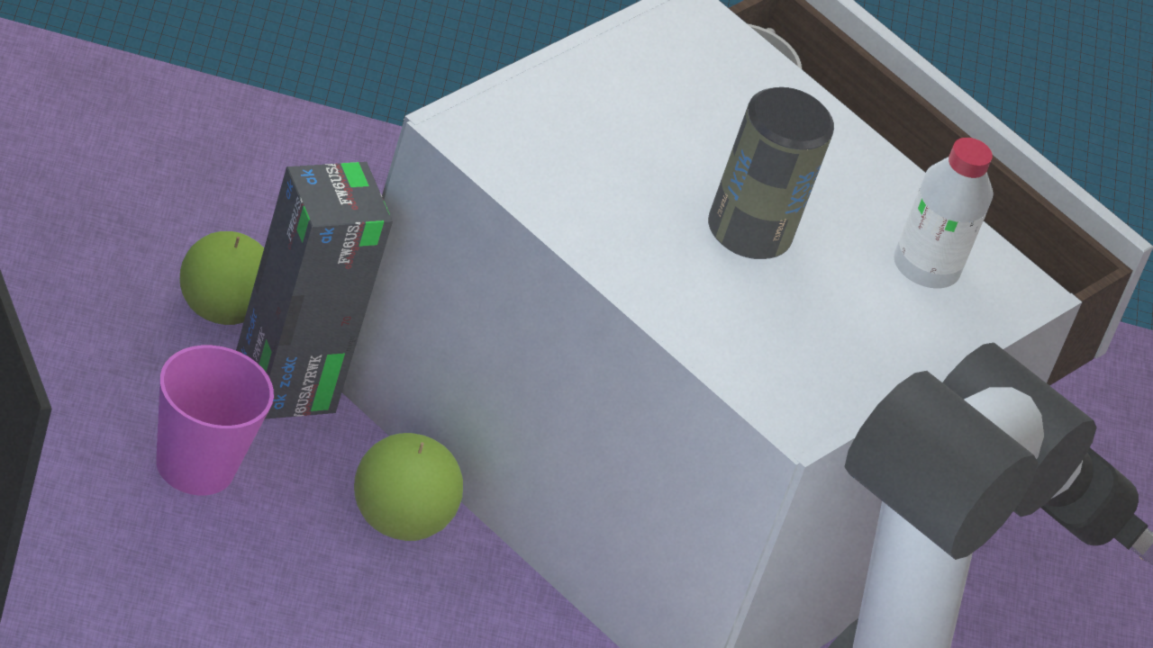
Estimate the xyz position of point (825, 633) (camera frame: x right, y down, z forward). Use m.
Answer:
(0.192, 0.238, 3.756)

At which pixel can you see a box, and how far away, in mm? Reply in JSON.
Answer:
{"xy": [315, 283], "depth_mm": 3701}

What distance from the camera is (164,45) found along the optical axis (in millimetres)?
5487

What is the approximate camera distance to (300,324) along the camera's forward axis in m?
3.729

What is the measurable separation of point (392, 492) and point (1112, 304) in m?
0.588

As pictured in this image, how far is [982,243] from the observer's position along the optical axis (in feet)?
12.192

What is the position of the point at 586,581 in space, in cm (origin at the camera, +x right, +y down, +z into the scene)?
(0.8, 19.7, 371.4)

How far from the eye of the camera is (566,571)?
3727 mm

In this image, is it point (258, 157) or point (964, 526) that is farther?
point (258, 157)

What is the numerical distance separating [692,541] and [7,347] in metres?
0.686

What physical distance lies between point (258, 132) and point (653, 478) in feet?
1.950

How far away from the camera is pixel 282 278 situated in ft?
12.201

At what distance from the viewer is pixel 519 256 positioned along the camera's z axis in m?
3.623

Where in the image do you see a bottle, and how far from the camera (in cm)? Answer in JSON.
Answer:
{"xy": [946, 216], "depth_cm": 361.6}

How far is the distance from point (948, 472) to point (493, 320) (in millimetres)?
536

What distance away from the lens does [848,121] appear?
12.405 feet

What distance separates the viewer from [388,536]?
374.1 centimetres

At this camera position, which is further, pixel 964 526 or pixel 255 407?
pixel 255 407

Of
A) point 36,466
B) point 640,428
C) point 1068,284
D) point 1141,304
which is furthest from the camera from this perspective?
point 1141,304
